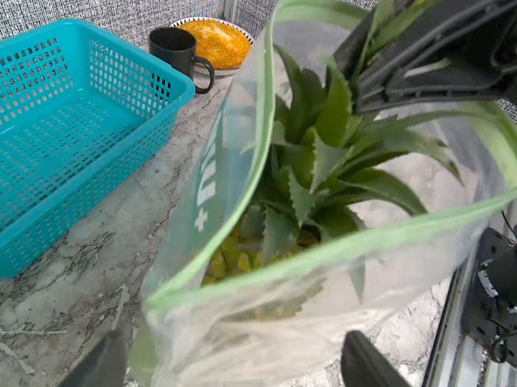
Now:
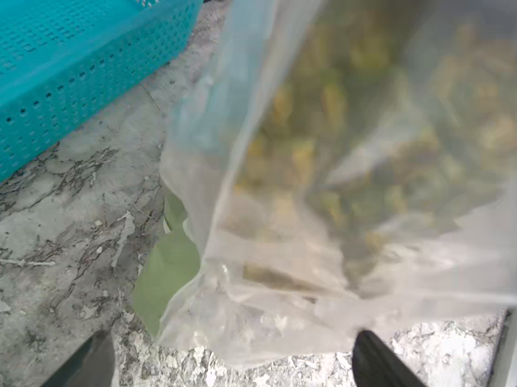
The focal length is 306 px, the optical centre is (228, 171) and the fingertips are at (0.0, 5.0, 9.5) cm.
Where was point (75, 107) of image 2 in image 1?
[83, 203]
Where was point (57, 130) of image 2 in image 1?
[68, 222]
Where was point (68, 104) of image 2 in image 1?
[78, 203]
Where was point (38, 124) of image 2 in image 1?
[55, 222]
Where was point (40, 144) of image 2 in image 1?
[55, 235]
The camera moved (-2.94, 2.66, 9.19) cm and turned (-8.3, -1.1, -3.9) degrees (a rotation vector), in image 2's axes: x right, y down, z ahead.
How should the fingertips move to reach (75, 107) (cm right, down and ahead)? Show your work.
In image 1: (83, 203)
Lens distortion: small, but non-square pixels can throw off triangulation
Depth by eye ≈ 27.5 cm
Right of the camera ≈ -13.8 cm
Down from the camera ≈ -5.4 cm
From the fingertips = (right, down, depth) − fingertips = (-13.8, -5.4, 27.5) − (0.0, 5.0, 9.5) = (-13.8, -10.4, 18.0) cm
If I closed now, would that point be between the fingertips? no
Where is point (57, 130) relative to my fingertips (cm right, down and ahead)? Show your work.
In image 1: (68, 222)
Lens distortion: small, but non-square pixels can throw off triangulation
Depth by eye ≈ 28.0 cm
Right of the camera ≈ -15.7 cm
Down from the camera ≈ -3.6 cm
From the fingertips = (right, down, depth) − fingertips = (-15.7, -3.6, 28.0) − (0.0, 5.0, 9.5) = (-15.7, -8.6, 18.5) cm
If I closed now, would that point be between the fingertips? no
